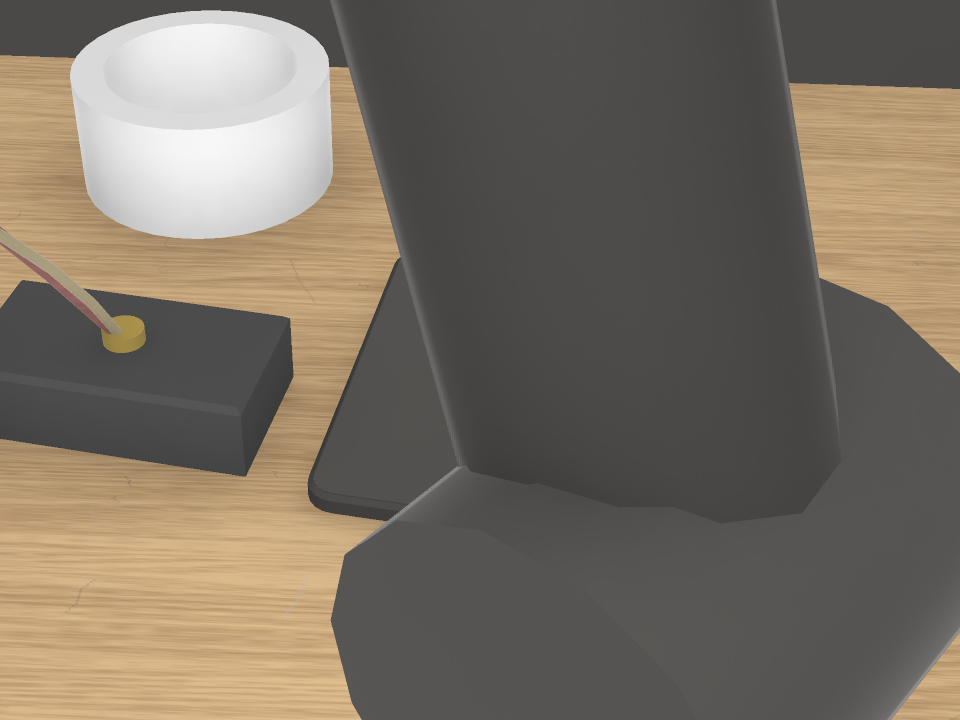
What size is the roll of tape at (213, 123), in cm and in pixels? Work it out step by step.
Actual size ≈ 9.8 cm
Edges: (78, 133), (330, 116)
Size in the image = sqrt((330 - 78)^2 + (133 - 116)^2) = 253 px
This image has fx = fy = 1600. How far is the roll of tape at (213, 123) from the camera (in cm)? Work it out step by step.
Depth = focal length * actual size / size in the image = 1600 * 9.8 / 253 = 62.0 cm
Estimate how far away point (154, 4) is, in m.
2.220
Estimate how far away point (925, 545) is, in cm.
28.4
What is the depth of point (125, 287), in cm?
59.4
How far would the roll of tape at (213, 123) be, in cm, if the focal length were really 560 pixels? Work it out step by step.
Depth = focal length * actual size / size in the image = 560 * 9.8 / 253 = 21.7 cm
